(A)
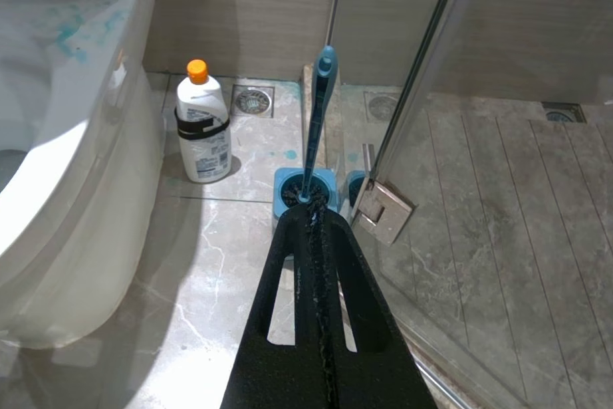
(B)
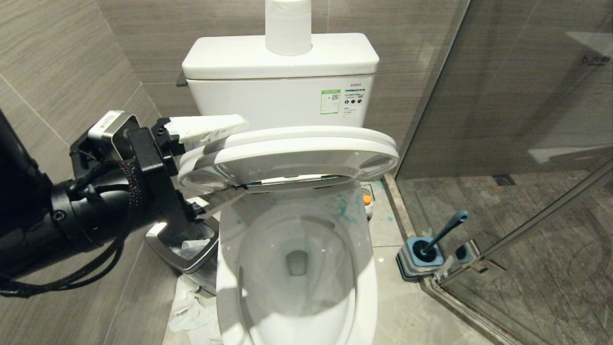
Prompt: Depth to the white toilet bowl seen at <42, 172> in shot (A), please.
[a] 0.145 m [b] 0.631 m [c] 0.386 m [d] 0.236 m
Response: [c]

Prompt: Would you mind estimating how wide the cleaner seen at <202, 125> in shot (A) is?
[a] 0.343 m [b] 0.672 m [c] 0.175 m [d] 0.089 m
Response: [d]

